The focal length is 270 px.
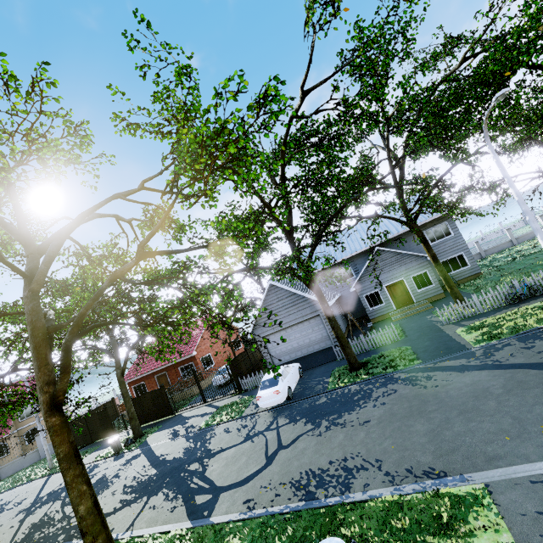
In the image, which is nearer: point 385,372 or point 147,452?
point 385,372

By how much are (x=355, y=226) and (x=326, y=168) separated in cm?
1843

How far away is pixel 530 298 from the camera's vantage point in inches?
551

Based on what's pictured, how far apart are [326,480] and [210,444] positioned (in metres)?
7.94

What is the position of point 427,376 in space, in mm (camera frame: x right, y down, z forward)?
(6241, 4200, 10883)

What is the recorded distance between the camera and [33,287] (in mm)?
7859

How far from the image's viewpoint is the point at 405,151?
42.2ft

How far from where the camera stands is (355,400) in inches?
454

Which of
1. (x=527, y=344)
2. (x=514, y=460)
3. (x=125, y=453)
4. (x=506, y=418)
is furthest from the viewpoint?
(x=125, y=453)

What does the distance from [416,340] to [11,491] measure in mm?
31493

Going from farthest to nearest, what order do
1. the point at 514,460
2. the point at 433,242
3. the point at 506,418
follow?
the point at 433,242 > the point at 506,418 > the point at 514,460

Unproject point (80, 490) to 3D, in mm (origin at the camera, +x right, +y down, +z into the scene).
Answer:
(-4991, 5721, 7082)

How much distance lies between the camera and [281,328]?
20.7 metres

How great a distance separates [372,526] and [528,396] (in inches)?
219

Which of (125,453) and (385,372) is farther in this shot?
(125,453)

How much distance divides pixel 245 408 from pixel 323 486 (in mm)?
9801

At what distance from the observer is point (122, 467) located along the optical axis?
15648mm

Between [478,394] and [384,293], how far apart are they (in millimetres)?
14999

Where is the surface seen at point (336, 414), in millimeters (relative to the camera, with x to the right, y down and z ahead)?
(2624, 5780, 10977)

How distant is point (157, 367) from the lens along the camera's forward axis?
28562mm

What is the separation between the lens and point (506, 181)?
11406 mm

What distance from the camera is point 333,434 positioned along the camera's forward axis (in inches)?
378

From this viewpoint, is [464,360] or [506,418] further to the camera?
[464,360]
